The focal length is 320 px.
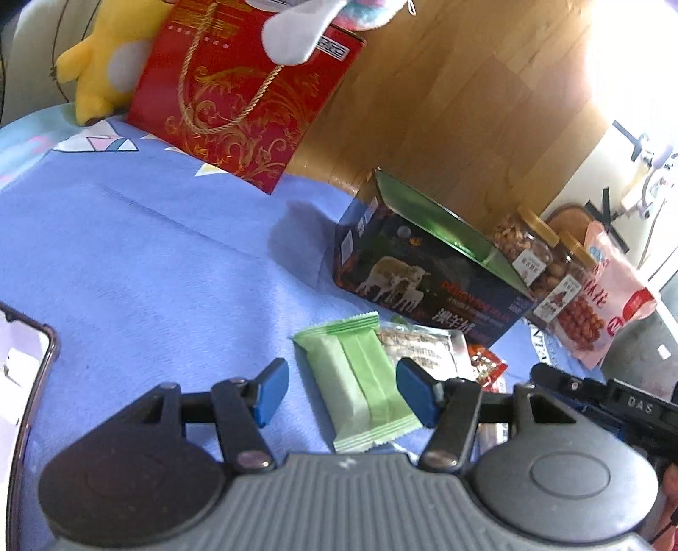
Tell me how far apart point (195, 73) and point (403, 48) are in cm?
25.8

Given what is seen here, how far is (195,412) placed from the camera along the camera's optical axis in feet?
0.278

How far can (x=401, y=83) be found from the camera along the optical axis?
34.9 cm

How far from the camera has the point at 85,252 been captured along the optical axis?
153 millimetres

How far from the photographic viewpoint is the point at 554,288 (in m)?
0.444

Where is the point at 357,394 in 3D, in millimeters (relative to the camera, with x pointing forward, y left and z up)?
(177, -6, -59)

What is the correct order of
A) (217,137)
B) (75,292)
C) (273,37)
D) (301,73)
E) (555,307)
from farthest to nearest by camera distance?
(555,307) > (217,137) > (301,73) > (273,37) > (75,292)

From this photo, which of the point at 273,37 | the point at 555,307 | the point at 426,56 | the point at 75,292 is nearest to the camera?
the point at 75,292

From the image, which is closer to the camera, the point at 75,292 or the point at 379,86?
the point at 75,292

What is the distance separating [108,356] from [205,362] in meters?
0.057

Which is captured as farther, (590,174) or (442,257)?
(590,174)

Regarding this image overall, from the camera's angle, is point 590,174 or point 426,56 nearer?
point 426,56

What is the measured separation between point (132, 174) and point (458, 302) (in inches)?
12.70

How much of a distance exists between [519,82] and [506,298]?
12.49 inches

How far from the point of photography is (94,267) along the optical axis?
5.99 inches

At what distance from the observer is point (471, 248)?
14.83 inches

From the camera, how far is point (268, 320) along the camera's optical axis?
0.208 meters

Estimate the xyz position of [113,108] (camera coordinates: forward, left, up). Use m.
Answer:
(0.250, 0.278, 0.218)

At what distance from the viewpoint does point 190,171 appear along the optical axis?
0.864ft

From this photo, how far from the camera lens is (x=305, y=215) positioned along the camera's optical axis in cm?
32.5

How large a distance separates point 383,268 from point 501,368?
0.153m

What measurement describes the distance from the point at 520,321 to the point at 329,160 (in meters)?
0.390

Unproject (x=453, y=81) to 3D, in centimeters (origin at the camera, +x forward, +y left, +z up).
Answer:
(33.9, -14.3, 28.4)
